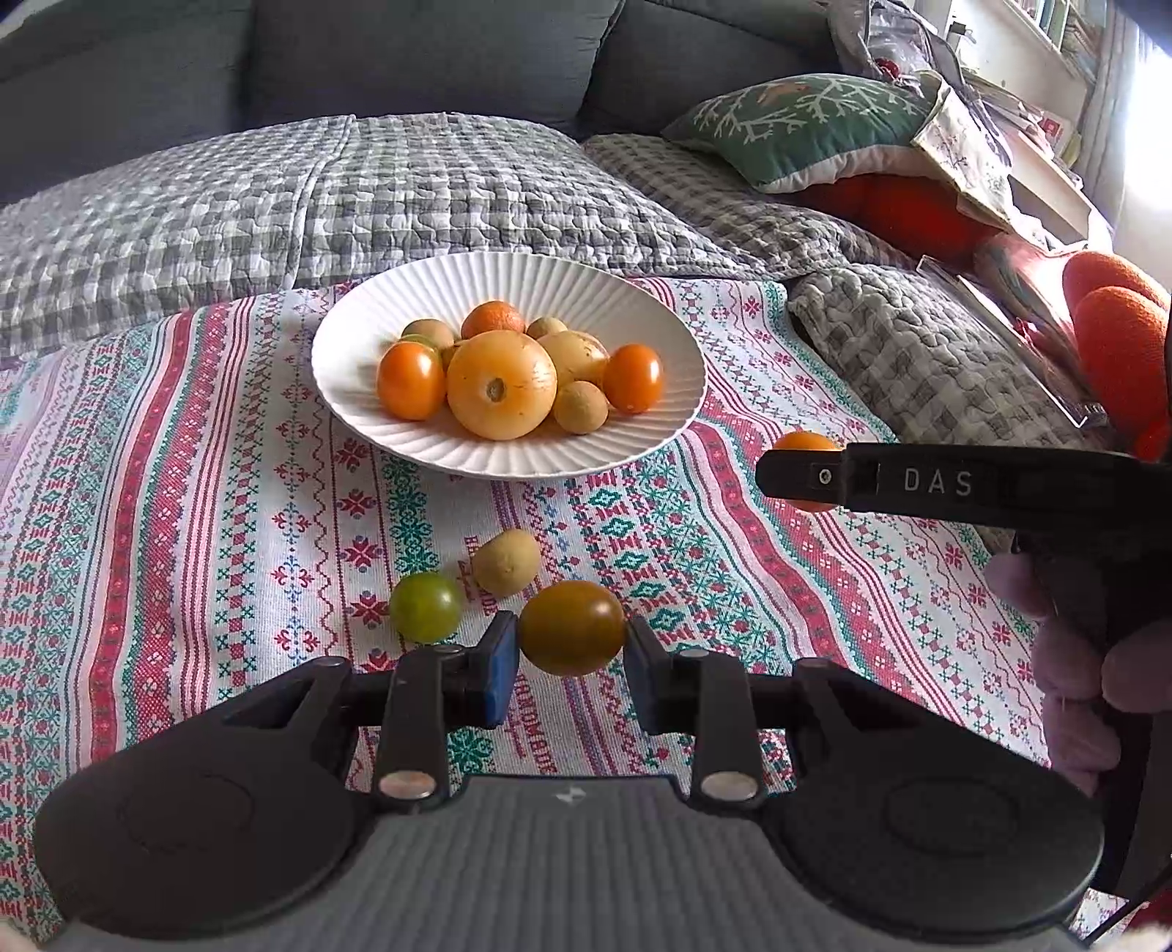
> What is the Euclidean distance between the grey checked quilt at column 366, row 198 and the green tomato at column 425, row 607 in cm?
34.4
> Does the white ribbed bowl at column 659, row 314 or the green tomato at column 425, row 607 sit farther from the camera?
white ribbed bowl
> How much jaw opening does the small tan fruit at column 506, row 562 require in cm?
3.0
> Which sits in front relative to the camera, the green cushion at column 806, row 124 or the small tan fruit at column 506, row 562?
small tan fruit
> What depth does the camera see the patterned cloth at column 220, row 476 at in cm?
23.0
> Identify the one closer to the camera: the grey checked quilt at column 366, row 198 or the dark olive-brown tomato at column 571, row 627.
dark olive-brown tomato
